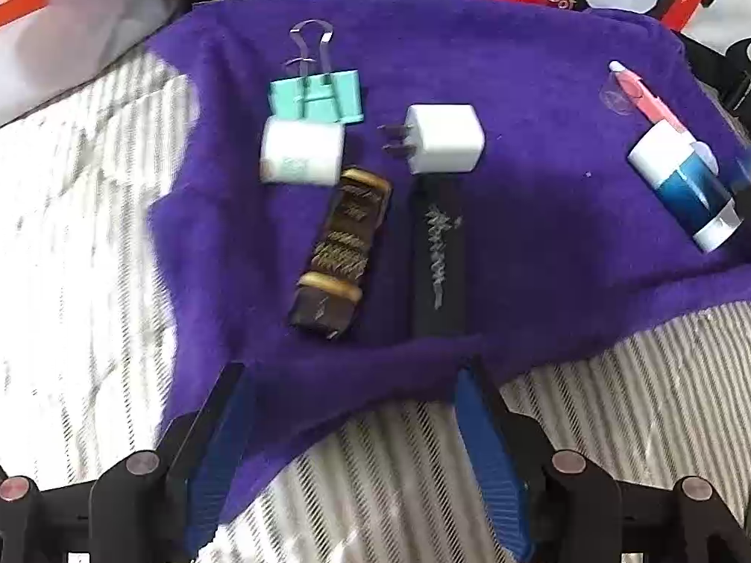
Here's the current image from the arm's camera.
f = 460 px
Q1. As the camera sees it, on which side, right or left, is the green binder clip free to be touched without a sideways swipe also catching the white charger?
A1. left

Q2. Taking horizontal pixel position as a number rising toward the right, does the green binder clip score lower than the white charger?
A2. yes

